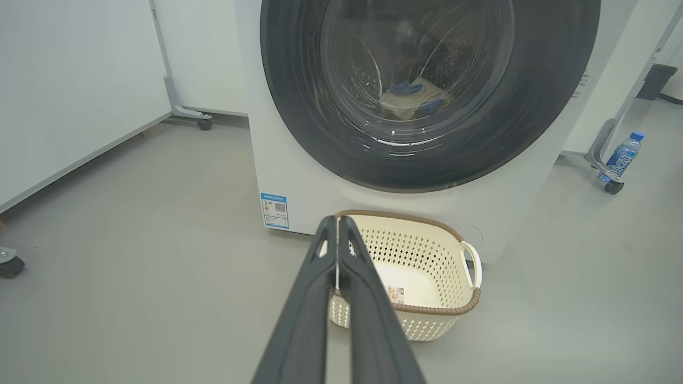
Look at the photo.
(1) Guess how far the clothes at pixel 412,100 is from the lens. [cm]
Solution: approx. 55.7 centimeters
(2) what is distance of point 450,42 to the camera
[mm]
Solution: approx. 438 millimeters
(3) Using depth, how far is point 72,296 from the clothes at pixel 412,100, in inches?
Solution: approx. 33.0 inches
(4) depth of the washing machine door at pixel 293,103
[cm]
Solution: approx. 46.5 centimeters
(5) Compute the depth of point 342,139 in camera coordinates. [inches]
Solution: approx. 19.9 inches
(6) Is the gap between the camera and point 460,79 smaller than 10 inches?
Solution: nope
